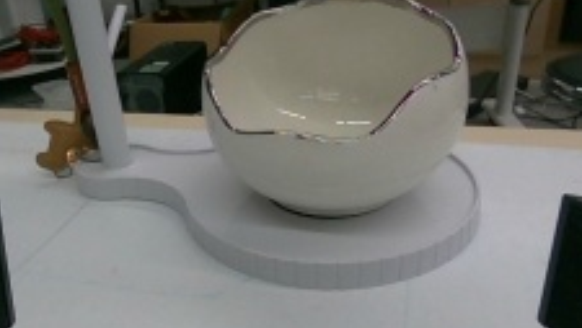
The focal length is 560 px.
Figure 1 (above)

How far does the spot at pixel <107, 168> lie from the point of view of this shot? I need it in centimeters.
36.6
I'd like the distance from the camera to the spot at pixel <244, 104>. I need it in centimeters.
32.8
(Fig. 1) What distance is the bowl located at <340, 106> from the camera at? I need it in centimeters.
34.7
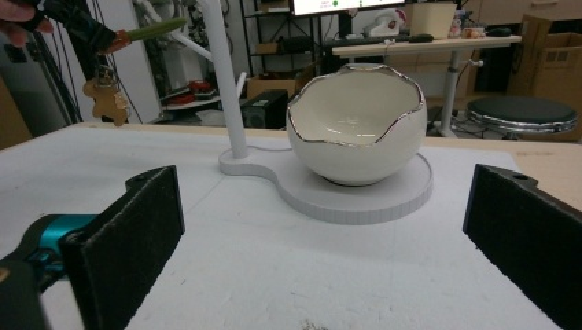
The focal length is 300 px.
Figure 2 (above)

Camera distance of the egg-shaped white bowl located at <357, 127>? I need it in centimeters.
34.0
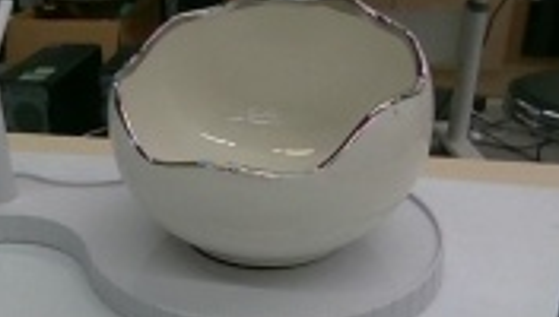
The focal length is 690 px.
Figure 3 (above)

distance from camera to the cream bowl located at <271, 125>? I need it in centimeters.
34.9
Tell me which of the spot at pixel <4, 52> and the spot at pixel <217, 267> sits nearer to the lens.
spot at pixel <217, 267>
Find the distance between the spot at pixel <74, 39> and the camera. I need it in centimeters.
253.9
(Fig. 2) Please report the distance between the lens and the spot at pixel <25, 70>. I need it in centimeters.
166.6
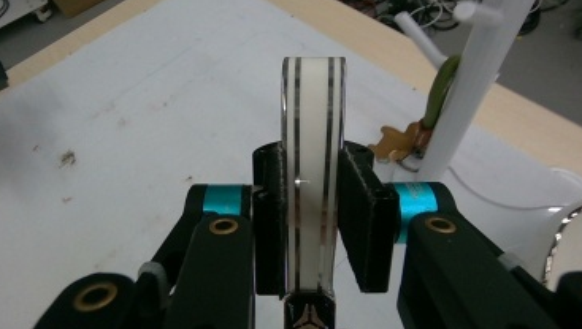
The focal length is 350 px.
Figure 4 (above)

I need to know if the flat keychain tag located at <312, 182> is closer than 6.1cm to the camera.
no
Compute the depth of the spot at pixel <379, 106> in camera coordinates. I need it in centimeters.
37.7
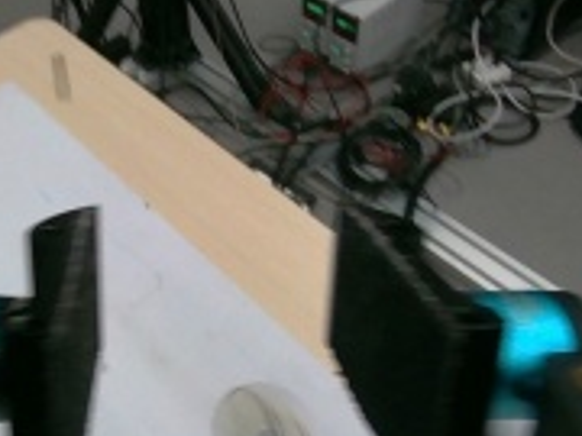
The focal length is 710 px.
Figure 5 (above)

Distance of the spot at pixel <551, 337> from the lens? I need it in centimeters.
8.3
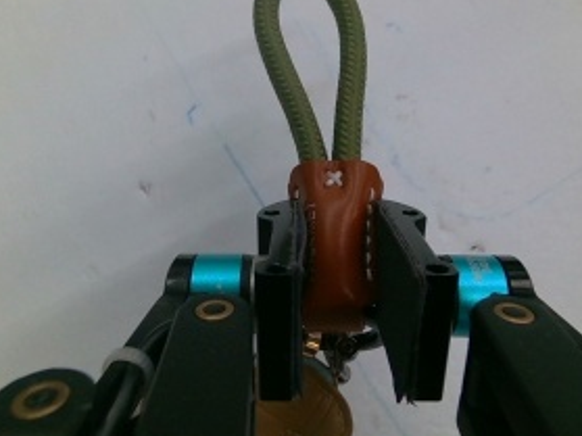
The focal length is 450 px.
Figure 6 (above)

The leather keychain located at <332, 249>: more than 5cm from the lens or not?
yes
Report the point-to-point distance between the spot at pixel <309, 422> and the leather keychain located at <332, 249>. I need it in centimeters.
4.3
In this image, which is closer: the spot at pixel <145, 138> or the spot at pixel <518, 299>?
spot at pixel <518, 299>
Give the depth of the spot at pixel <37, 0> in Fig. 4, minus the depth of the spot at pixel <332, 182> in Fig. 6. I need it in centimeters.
152.3
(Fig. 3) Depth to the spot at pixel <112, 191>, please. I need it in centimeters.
36.2
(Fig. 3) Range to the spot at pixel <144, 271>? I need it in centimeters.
29.1
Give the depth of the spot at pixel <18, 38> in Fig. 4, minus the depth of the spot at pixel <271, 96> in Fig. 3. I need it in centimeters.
128.7
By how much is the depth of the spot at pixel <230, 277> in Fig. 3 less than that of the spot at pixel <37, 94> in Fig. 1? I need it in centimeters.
233.1
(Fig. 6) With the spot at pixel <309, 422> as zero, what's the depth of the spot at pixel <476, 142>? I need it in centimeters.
7.5
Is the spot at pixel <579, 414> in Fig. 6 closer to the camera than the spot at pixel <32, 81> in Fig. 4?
yes
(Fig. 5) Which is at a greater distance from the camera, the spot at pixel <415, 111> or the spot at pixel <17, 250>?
spot at pixel <415, 111>
